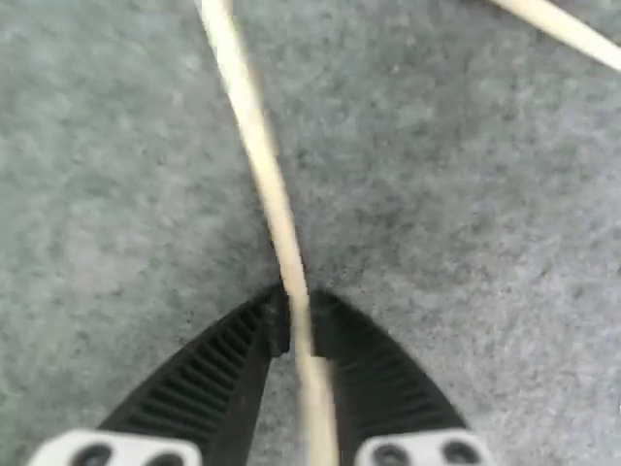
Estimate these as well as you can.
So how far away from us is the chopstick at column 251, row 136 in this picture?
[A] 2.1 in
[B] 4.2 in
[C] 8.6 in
B
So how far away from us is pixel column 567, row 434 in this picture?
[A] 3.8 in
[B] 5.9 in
B
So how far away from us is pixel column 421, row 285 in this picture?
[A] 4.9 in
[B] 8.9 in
A
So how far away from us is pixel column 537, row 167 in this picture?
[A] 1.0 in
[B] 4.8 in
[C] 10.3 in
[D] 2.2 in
B
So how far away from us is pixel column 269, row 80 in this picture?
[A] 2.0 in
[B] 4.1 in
B
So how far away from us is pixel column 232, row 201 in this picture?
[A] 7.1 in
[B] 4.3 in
B
